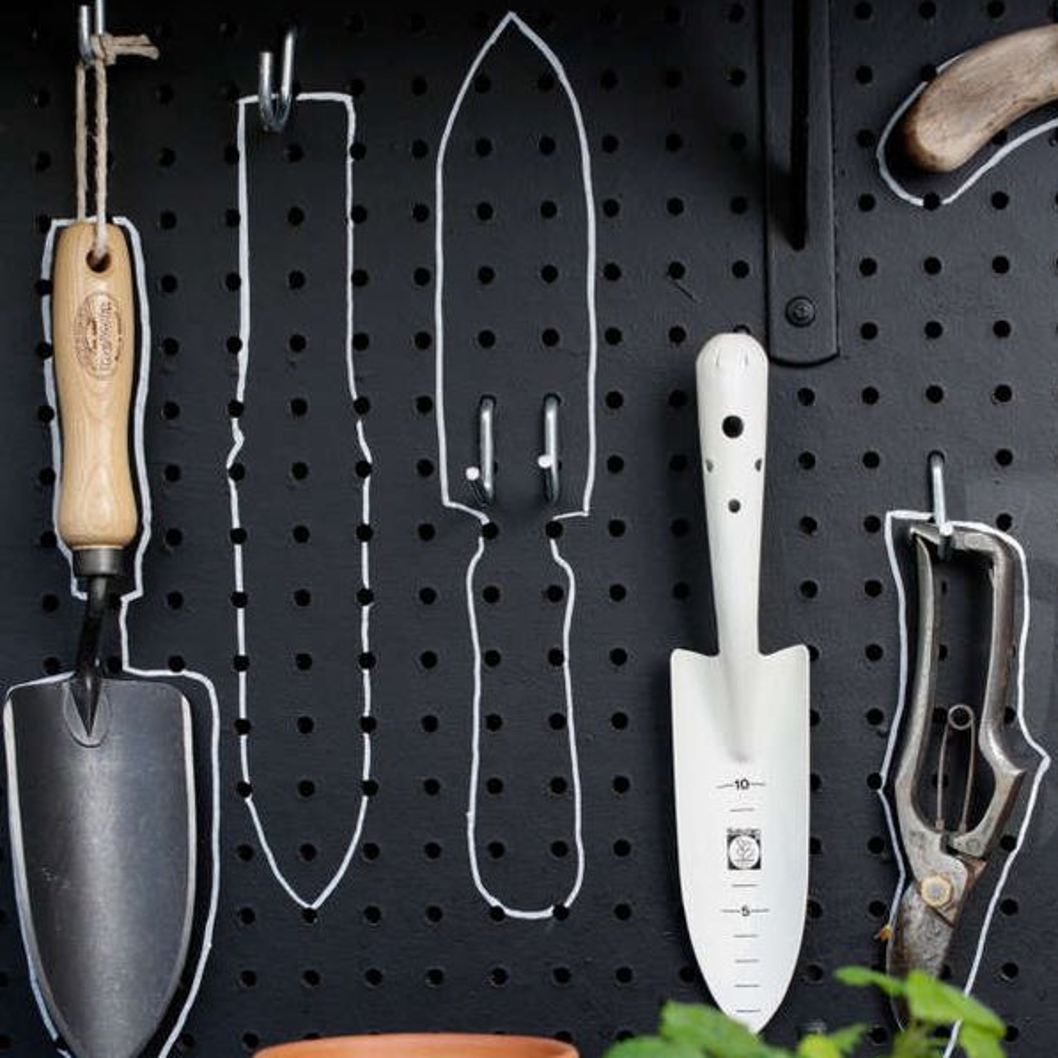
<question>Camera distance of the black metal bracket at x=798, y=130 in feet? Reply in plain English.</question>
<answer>The black metal bracket at x=798, y=130 sits about 4.0 feet away.</answer>
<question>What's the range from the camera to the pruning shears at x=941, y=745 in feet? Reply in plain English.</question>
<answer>The camera is 4.1 feet from the pruning shears at x=941, y=745.</answer>
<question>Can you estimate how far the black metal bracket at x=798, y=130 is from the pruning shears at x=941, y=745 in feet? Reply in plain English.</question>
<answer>roughly 0.9 feet</answer>
